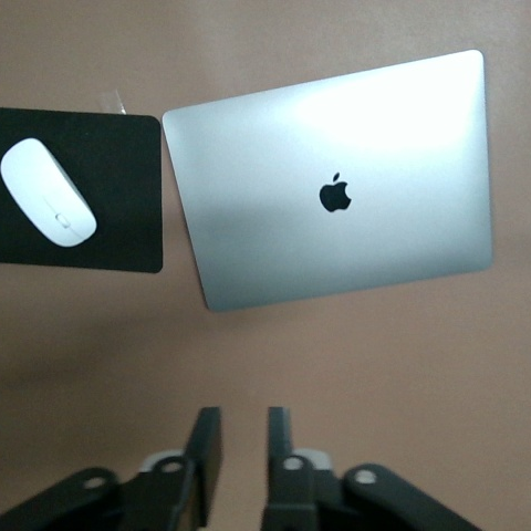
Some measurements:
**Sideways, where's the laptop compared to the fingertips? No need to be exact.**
Roughly 8 cm right for the laptop.

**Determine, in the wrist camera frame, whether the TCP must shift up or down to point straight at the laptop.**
Up in the wrist-cam view.

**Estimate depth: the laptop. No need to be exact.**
That's 43 cm.

